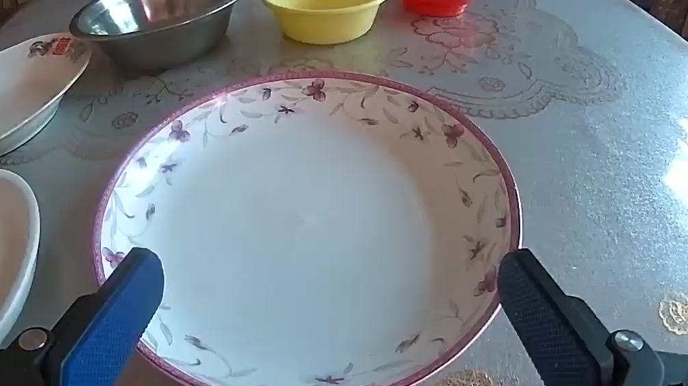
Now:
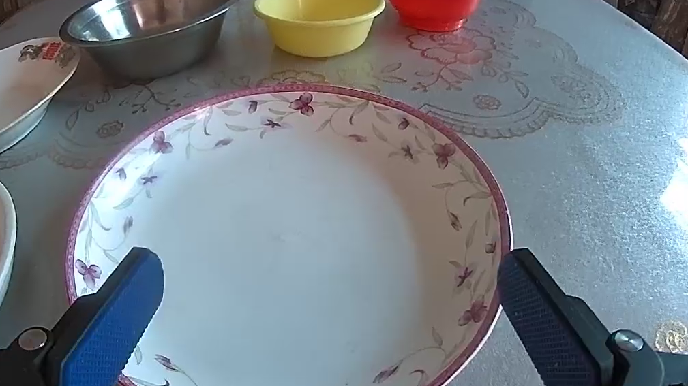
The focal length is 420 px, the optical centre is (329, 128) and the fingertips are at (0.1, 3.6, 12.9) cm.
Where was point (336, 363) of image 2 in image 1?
[358, 335]
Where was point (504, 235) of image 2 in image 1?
[513, 210]
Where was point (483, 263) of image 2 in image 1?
[494, 236]
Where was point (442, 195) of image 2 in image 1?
[453, 173]
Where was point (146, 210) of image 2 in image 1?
[168, 197]
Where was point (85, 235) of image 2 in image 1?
[110, 224]
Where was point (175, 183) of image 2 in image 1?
[194, 170]
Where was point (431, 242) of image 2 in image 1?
[444, 218]
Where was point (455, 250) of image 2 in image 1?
[467, 225]
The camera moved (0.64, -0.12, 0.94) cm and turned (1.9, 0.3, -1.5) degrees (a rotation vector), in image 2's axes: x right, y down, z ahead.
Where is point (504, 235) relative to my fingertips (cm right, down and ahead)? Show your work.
Match in image 1: (513, 210)
Lens distortion: too large to triangulate
Estimated depth ~ 16.6 cm
Right of the camera ~ 7.5 cm
Down from the camera ~ 4.6 cm
From the fingertips = (right, down, depth) - fingertips = (7.5, 4.6, 16.6) - (0.1, 3.6, 12.9) = (7.4, 1.0, 3.7) cm
Is that point where the fingertips would close? no
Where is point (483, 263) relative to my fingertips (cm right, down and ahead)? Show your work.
Match in image 1: (494, 236)
Lens distortion: too large to triangulate
Estimated depth ~ 16.7 cm
Right of the camera ~ 6.7 cm
Down from the camera ~ 5.8 cm
From the fingertips = (right, down, depth) - fingertips = (6.7, 5.8, 16.7) - (0.1, 3.6, 12.9) = (6.6, 2.2, 3.8) cm
Is that point where the fingertips would close? no
